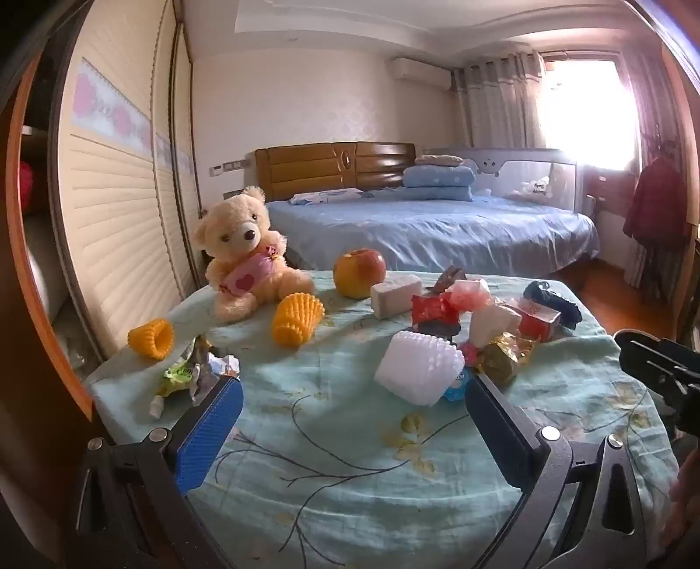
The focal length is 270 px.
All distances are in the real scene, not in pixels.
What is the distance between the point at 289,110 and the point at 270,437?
279.2cm

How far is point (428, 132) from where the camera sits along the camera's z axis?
2730 millimetres

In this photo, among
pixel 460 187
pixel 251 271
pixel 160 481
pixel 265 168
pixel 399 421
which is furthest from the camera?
pixel 265 168

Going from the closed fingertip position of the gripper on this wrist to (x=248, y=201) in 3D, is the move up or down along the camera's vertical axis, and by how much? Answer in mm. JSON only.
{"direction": "up", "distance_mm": 206}

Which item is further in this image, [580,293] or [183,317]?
[580,293]

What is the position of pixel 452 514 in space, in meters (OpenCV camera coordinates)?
(0.076, 0.167, 0.150)

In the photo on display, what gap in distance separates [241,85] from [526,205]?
104.37 inches

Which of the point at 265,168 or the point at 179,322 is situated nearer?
the point at 179,322

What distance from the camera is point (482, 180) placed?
1.843 metres

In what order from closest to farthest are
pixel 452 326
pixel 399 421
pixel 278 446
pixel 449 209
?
pixel 278 446 < pixel 399 421 < pixel 452 326 < pixel 449 209

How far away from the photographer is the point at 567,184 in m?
1.755

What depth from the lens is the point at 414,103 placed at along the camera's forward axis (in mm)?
2824

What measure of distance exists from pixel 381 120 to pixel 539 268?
2570mm

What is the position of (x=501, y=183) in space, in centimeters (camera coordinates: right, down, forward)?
(113.4, -90.2, 172.2)

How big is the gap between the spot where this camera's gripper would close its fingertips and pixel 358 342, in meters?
0.248

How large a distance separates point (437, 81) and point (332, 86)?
1.244 meters

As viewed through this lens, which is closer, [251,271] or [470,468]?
[470,468]

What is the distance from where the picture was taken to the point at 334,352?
1.182 feet

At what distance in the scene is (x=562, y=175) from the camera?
1.768m

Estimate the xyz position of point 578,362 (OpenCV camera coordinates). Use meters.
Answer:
(0.311, 0.086, 0.270)

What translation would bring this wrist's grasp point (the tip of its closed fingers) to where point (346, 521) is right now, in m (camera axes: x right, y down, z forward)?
(-0.006, 0.134, 0.024)

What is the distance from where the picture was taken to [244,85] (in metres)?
1.763

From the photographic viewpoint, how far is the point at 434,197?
176.9 cm

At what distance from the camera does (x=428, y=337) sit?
0.867 feet

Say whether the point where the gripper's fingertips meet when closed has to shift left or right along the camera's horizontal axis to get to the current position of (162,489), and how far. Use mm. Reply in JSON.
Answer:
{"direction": "left", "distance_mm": 47}

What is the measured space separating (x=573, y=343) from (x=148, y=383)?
63.3cm

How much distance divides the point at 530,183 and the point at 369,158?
1.776m
